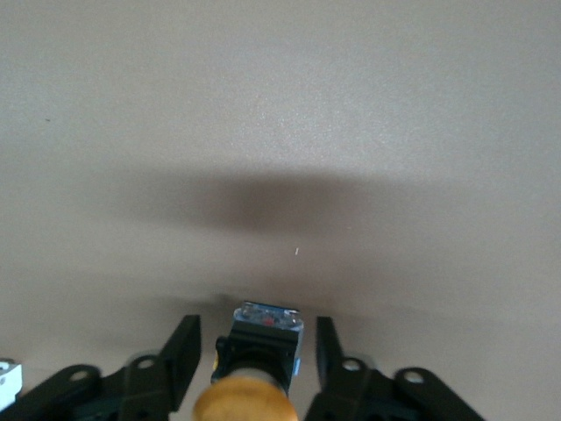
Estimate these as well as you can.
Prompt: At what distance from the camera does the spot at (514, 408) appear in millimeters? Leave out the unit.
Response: 193

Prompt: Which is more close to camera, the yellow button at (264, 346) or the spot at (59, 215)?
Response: yellow button at (264, 346)

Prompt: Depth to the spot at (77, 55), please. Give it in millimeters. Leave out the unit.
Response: 177

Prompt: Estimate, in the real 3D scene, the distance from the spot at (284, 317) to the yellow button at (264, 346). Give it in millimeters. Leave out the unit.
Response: 31

